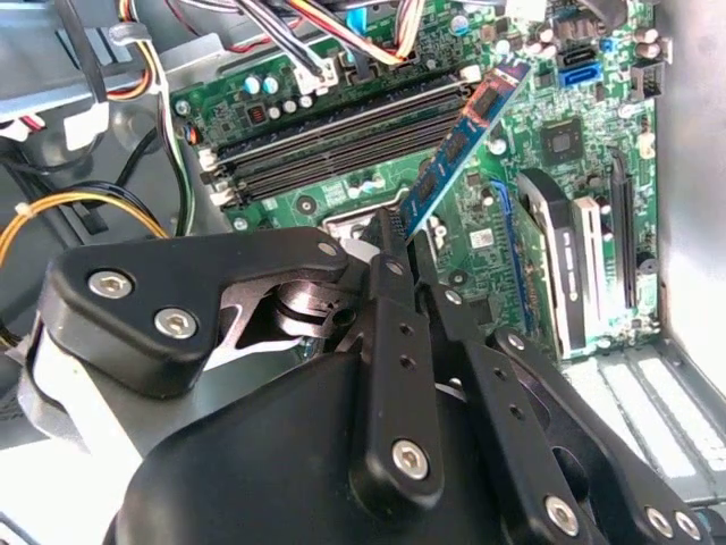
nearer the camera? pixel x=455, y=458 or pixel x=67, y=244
pixel x=455, y=458
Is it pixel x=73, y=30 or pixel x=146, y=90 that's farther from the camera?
pixel x=146, y=90
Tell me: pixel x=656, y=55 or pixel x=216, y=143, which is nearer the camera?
pixel x=656, y=55
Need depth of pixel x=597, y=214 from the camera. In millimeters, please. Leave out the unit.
246
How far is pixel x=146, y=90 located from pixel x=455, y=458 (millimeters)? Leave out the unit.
222
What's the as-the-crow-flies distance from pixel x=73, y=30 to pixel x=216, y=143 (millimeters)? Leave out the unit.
92
